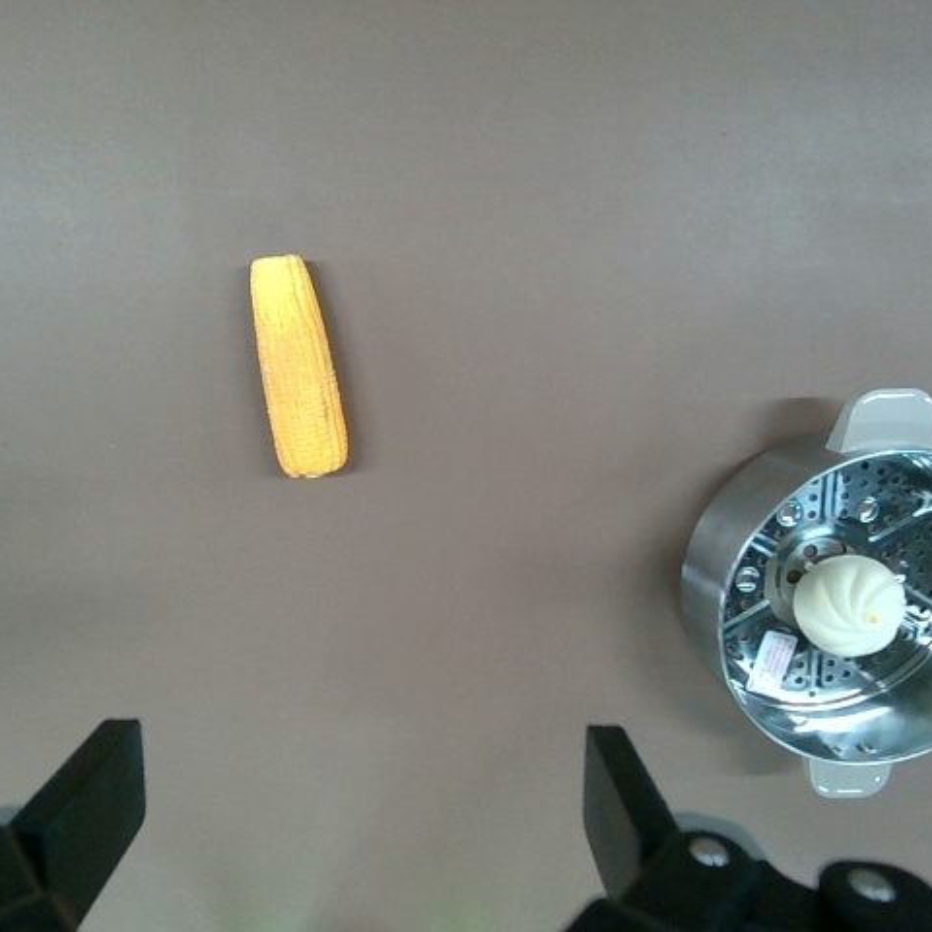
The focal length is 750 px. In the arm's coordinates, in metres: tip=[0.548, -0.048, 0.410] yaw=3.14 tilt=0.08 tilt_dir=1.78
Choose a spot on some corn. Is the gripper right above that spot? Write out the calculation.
Corn: pixel (299, 366)
Going straight down, the gripper lands at: (391, 445)
Gap right in the picture: about -0.060 m
Gap up in the picture: about 0.063 m
Picture right, in the arm's axes = (cos(yaw), sin(yaw)) = (cos(3.14), sin(3.14)) = (-1.000, 0.002)
Picture up, in the arm's axes = (-sin(yaw), cos(yaw)) = (-0.002, -1.000)
Move = gap right * picture right + gap up * picture up = -0.060 * (-1.000, 0.002) + 0.063 * (-0.002, -1.000) = (0.060, -0.063) m
New position = tip + move = (0.548, -0.048) + (0.060, -0.063) = (0.608, -0.111) m
Distance to move = sqrt(0.060^2 + (-0.063)^2) = 0.087 m
Lined up (within 0.02 m)? 0.087 >= 0.02, so no
